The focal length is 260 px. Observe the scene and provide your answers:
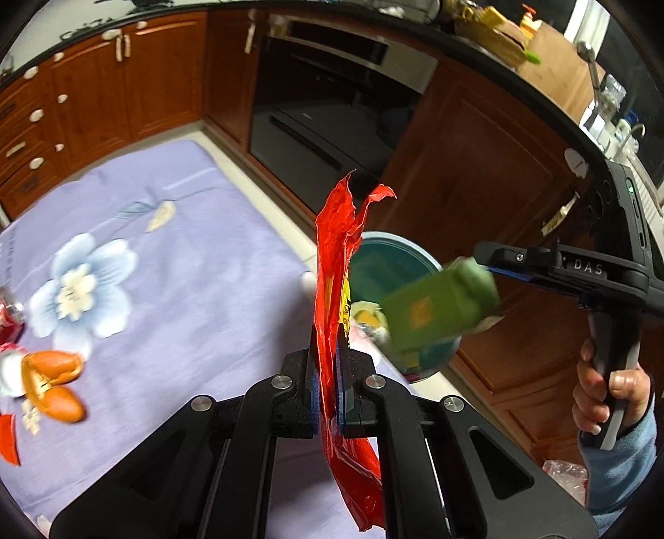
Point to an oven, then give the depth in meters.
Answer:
(332, 124), 0.595 meters

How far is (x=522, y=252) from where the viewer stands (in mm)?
140

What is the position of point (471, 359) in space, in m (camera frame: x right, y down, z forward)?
(0.436, 0.265, 0.630)

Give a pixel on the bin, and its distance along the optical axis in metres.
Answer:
(398,248), 0.413 metres

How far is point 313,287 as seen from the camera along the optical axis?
0.831 feet

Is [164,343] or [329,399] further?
[164,343]

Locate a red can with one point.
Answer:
(8, 314)

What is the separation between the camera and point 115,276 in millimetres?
200

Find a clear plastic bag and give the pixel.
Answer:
(564, 476)

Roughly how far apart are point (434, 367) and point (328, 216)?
271 mm

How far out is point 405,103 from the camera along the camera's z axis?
427 millimetres

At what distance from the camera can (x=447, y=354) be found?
1.028 feet

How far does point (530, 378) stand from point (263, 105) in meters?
1.20

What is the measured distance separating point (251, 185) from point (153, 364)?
0.97m

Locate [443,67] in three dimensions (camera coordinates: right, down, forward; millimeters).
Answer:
(222, -378, 323)

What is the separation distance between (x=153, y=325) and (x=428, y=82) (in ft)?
1.88

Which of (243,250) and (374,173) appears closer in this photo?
(243,250)

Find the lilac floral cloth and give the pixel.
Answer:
(186, 257)

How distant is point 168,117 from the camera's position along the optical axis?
958 mm

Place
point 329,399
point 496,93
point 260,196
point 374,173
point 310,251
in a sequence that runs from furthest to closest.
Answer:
point 260,196
point 310,251
point 374,173
point 496,93
point 329,399

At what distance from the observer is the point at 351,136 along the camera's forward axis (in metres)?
0.57

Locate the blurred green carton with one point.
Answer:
(439, 307)

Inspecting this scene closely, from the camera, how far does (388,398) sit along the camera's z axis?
69 mm
